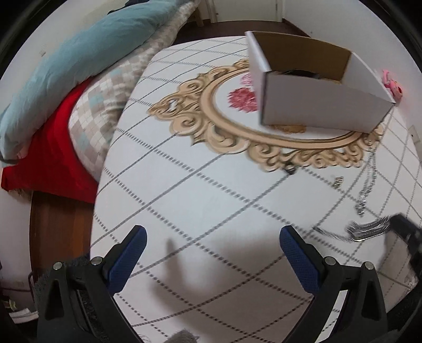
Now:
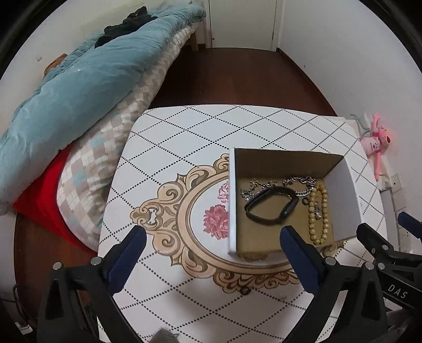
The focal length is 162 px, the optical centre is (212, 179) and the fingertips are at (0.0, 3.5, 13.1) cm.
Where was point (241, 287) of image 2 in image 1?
[285, 164]
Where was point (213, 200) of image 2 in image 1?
[236, 85]
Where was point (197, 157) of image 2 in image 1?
[216, 63]
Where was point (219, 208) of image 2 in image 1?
[244, 90]
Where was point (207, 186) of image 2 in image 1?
[229, 77]
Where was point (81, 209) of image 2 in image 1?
[94, 126]
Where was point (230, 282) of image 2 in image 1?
[270, 156]
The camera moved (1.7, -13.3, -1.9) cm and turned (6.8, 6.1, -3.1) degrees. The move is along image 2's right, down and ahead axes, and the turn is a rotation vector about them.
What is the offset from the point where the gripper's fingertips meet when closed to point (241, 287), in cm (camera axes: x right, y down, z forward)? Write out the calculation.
Same point in image 1: (285, 164)
Lens distortion: too large to triangulate
Depth by eye: about 17.2 cm
Right of the camera: about 3.8 cm
Down from the camera: about 14.0 cm
Offset = (right, down, depth) - fingertips = (3.8, 14.0, 17.2) - (0.0, 3.5, 13.1) = (3.8, 10.5, 4.1) cm
Between the fingers? no
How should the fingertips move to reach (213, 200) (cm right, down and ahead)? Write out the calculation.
Same point in image 1: (236, 85)
Lens distortion: too large to triangulate
Depth by eye: about 22.9 cm
Right of the camera = (x - centre x) * depth / focal length = (213 - 212) * 22.9 / 162 = 0.1 cm
Down from the camera = (y - centre y) * depth / focal length = (200 - 179) * 22.9 / 162 = 3.0 cm
Offset = (right, down, depth) - fingertips = (0.1, 3.0, 22.9) - (0.0, 3.5, 13.1) = (0.1, -0.5, 9.8) cm
Between the fingers? no
